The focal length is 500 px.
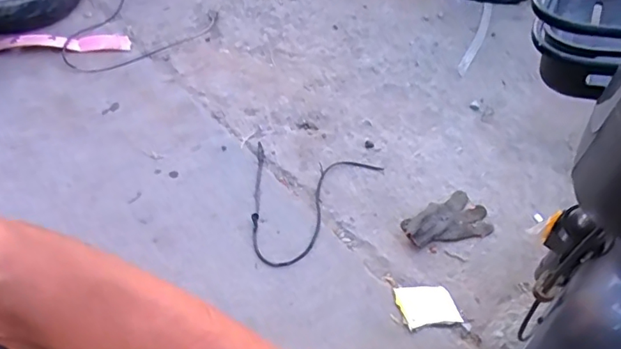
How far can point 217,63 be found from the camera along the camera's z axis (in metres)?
1.196

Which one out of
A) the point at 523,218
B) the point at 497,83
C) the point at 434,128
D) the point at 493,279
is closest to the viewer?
the point at 493,279

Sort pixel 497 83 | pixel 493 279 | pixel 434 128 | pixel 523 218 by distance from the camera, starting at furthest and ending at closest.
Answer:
pixel 497 83
pixel 434 128
pixel 523 218
pixel 493 279

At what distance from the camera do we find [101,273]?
0.973 feet

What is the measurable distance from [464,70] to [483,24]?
21.8cm

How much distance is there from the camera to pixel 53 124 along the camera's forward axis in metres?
1.009

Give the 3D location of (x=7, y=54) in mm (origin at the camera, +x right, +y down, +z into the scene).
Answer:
(-689, -274, 1137)

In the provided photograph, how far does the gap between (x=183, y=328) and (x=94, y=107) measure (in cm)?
88.4

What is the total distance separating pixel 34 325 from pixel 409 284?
0.675 meters

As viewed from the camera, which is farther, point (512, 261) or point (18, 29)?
point (18, 29)

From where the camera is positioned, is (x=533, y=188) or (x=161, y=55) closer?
(x=533, y=188)

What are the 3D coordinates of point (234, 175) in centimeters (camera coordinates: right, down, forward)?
(-14.7, 0.2, 97.5)

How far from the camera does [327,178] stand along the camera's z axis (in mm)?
992

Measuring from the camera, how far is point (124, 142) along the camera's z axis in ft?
3.280

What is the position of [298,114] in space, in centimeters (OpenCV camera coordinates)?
(-2.8, -13.5, 111.8)

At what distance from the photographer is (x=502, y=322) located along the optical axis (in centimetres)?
83.5

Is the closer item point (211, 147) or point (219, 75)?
point (211, 147)

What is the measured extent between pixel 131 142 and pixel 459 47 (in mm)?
858

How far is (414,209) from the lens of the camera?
956mm

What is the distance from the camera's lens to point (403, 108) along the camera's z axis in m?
1.170

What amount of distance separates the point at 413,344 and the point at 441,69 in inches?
28.80

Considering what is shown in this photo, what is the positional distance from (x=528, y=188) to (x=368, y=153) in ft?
1.093

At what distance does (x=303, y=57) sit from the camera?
1.211 meters
